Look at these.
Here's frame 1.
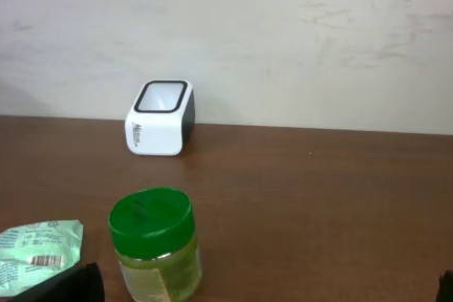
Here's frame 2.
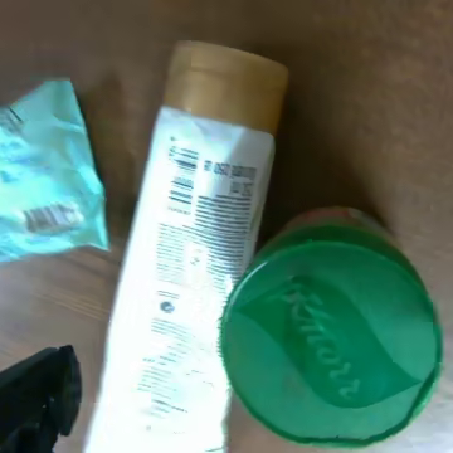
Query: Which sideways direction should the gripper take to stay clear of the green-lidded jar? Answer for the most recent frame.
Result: left
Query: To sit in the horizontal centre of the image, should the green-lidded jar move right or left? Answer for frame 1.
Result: right
